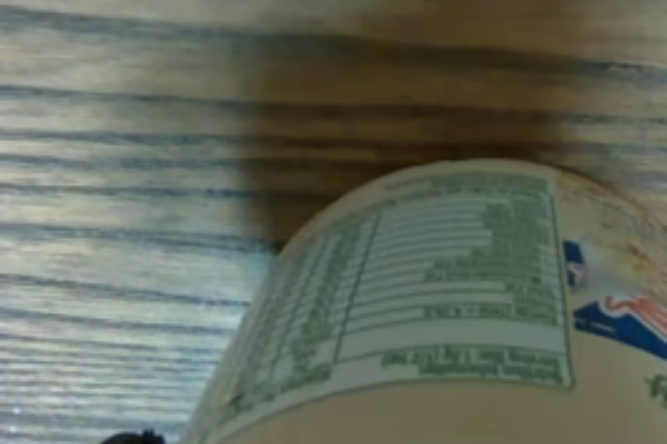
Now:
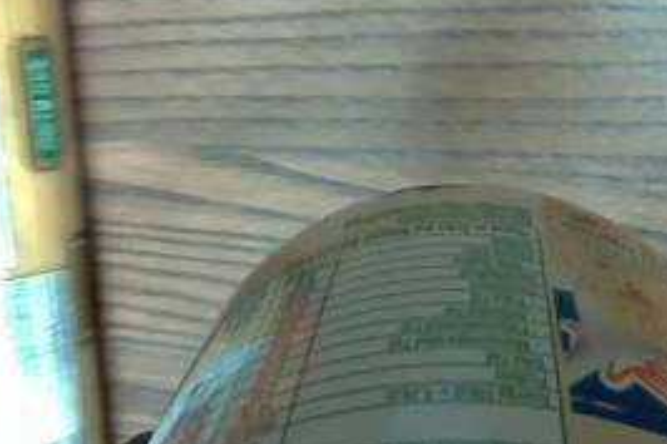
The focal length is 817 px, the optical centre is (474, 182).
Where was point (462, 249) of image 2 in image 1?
moved
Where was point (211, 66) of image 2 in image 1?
out of view
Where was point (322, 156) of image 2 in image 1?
out of view
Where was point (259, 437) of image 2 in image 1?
on the gripper
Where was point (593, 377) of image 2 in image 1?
on the gripper
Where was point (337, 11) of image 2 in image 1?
out of view
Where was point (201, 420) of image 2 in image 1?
on the gripper
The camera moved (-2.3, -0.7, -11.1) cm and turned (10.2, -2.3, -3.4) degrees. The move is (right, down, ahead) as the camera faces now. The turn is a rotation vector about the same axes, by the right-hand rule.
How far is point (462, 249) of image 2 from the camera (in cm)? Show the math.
Match in image 1: it moved, so can't triangulate
Depth by eye ≈ 8.3 cm
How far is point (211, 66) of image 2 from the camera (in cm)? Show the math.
Match in image 1: out of view, so can't triangulate
Depth by eye ≈ 21.5 cm
